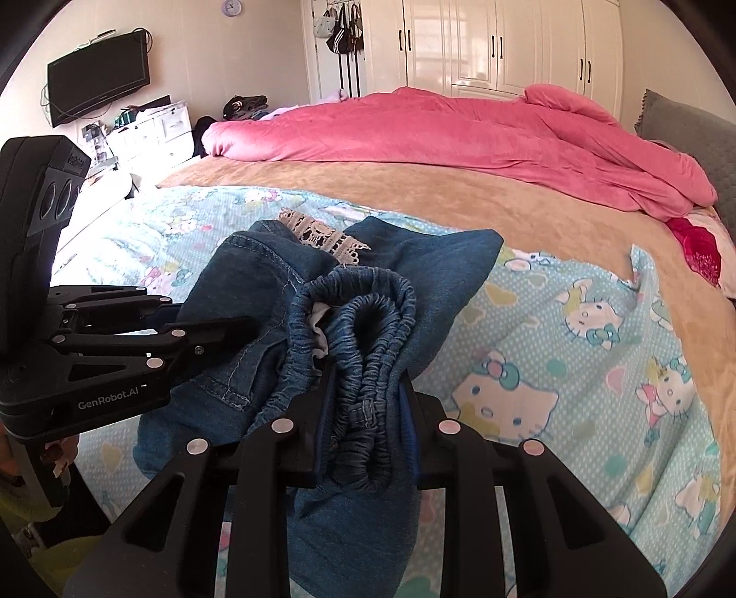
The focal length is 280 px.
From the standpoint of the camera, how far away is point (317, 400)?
9.0 cm

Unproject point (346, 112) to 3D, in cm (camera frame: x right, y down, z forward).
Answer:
(-5.4, -56.3, 69.8)

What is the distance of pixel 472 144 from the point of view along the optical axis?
56.4 centimetres

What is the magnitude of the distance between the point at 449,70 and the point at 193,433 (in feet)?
8.946

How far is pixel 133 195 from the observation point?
1139 millimetres

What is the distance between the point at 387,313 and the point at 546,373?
7.04 inches

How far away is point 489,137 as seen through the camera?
555 millimetres

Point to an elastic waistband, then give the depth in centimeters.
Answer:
(364, 322), 12.2 centimeters

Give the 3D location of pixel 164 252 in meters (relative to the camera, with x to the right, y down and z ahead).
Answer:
(-0.349, -0.088, 0.397)

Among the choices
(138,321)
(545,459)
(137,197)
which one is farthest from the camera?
(137,197)

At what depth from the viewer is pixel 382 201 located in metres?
0.453

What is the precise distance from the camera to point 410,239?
0.647 feet

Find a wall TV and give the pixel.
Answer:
(99, 76)

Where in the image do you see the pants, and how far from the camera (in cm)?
[437,262], 16.5 cm

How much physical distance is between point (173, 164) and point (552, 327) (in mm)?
2003

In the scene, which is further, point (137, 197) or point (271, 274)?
point (137, 197)

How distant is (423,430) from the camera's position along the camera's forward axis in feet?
0.253

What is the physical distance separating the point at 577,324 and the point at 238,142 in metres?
0.965

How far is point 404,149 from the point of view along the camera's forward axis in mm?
603

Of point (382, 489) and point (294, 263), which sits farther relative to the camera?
point (294, 263)

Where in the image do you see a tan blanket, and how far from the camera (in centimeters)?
[460, 193], 47.2 centimeters
